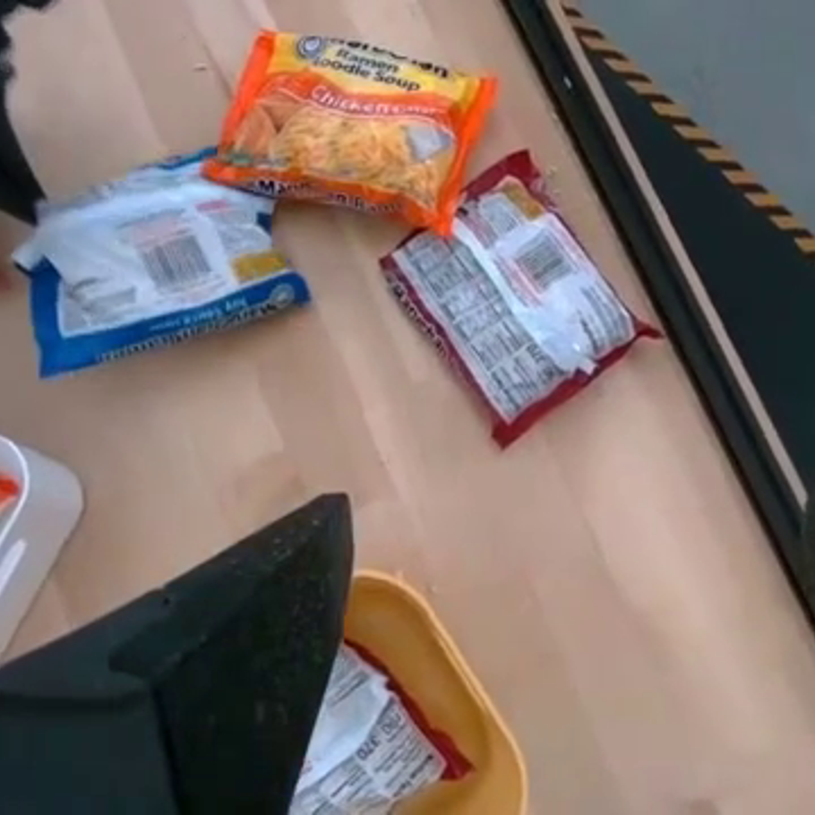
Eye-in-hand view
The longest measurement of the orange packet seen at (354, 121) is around 6 inches.
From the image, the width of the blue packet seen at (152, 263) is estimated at 5 inches.
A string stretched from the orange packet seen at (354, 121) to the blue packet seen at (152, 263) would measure 5 inches.
